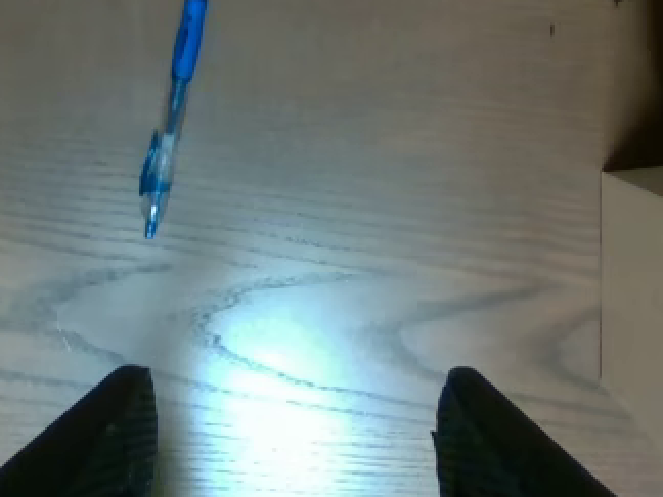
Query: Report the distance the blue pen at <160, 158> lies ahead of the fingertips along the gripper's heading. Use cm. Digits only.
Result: 24.6
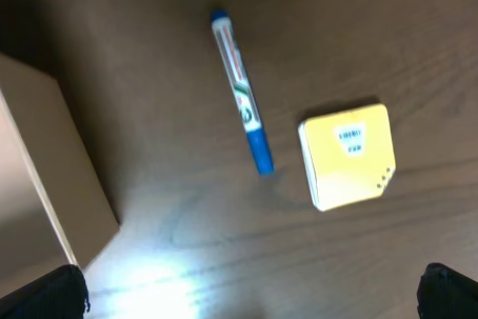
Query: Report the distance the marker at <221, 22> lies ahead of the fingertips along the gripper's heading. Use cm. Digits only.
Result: 22.4
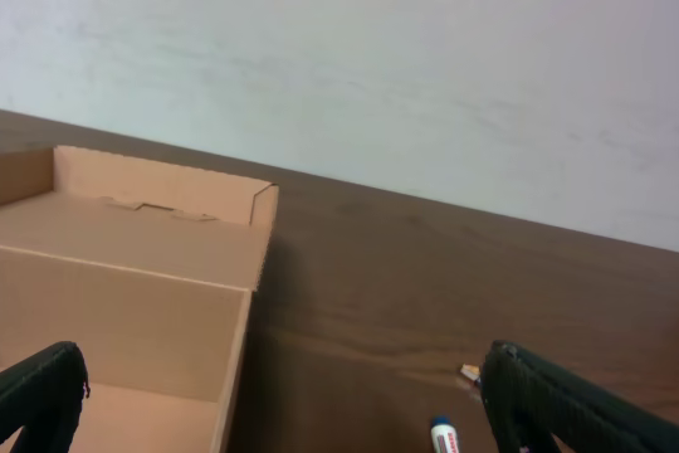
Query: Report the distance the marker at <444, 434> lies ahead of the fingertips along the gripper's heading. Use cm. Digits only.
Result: 11.0
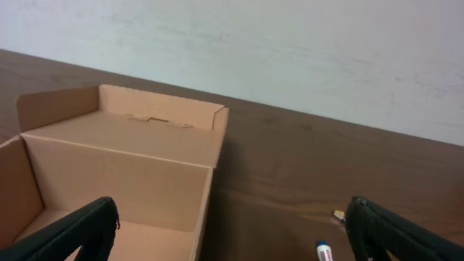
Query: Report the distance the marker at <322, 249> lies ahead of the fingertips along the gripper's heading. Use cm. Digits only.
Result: 11.1
